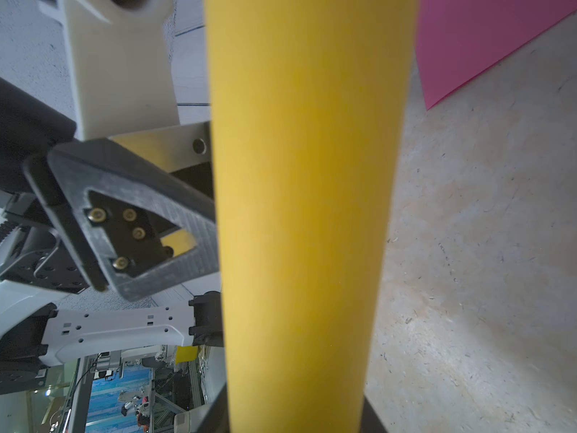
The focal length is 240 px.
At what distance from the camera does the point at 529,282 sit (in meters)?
0.165

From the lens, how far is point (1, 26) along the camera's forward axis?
48.4 cm

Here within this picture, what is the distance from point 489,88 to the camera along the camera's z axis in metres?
0.203

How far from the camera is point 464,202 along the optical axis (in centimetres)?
20.7

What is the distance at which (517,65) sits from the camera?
0.189 metres

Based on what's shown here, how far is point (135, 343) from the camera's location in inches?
14.83

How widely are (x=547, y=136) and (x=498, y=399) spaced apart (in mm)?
179

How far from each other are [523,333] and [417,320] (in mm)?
78

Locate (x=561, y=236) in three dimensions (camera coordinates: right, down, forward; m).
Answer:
(0.178, 0.012, 0.156)

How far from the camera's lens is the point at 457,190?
0.701 ft

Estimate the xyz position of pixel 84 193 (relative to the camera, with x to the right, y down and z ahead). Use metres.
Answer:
(-0.068, -0.007, 0.082)

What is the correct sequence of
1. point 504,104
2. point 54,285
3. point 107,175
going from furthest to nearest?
point 54,285 > point 504,104 > point 107,175

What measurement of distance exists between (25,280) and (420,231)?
1.205ft

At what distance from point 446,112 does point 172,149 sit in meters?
0.241

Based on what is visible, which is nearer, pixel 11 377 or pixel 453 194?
pixel 453 194

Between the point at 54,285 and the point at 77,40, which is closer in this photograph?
the point at 77,40

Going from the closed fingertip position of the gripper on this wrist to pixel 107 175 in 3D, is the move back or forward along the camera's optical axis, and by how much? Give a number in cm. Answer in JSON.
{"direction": "back", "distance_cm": 1.7}

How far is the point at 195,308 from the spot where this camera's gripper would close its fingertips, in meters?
0.377

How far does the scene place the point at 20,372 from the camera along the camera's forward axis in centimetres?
30.6

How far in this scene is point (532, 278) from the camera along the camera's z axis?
0.164m

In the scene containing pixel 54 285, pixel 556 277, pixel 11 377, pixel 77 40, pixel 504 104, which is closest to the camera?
pixel 77 40

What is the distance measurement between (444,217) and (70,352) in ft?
1.622

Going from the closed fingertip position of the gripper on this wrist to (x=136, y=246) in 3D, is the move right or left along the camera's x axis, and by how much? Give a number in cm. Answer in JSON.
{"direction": "left", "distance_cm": 6.0}

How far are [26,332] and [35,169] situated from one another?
0.365m

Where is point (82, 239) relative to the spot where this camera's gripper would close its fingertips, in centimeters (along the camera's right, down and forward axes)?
(-8.9, -4.6, 1.1)

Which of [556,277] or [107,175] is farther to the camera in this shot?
[556,277]

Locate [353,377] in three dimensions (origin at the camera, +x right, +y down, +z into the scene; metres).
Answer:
(0.018, 0.041, 0.064)
